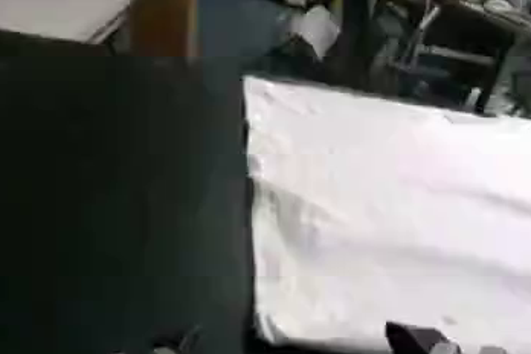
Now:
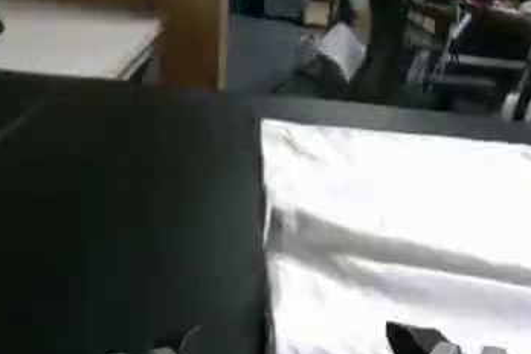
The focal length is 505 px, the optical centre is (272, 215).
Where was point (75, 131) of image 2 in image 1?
[44, 84]
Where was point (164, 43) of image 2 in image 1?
[136, 12]
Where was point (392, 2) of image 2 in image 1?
out of view
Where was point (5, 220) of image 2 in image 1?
out of view
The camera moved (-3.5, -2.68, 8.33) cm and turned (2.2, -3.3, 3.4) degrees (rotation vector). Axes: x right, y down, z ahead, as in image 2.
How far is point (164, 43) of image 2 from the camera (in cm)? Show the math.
Same point in image 1: (136, 12)
Lens distortion: small
Without the rotation = (136, 12) rotated by (-2.2, 3.3, -3.4) degrees = (158, 44)
Disparity in x = 158 - 164 = -6 px, too small to triangulate
Depth ≈ 119.7 cm
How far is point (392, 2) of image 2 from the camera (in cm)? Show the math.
Same point in image 1: out of view, so can't triangulate
Depth ≈ 165.3 cm
